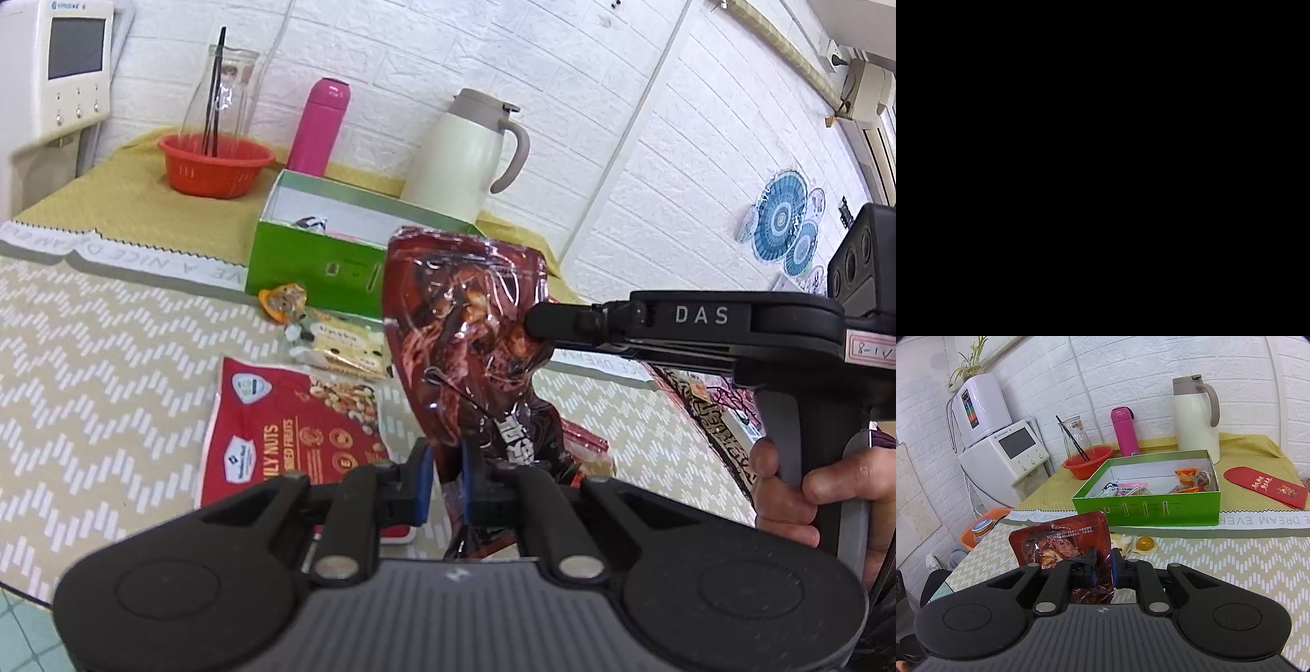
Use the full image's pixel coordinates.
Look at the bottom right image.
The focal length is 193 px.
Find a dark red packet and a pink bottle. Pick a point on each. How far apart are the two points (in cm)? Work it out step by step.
Dark red packet: pixel (1061, 540), depth: about 15.2 cm
Pink bottle: pixel (1125, 431), depth: about 57.9 cm
Difference across the image: about 27.9 cm
Depth difference = 57.9 - 15.2 = 42.7 cm
Straight-line distance = sqrt(difference across the image^2 + depth difference^2) = sqrt(27.9^2 + 42.7^2) = 51.0 cm
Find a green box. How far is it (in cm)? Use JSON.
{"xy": [1155, 506], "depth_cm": 32.3}
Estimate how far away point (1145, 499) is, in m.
0.322
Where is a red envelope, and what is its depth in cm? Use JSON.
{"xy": [1266, 486], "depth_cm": 32.7}
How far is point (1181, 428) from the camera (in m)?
0.480
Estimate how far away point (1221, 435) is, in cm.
51.3
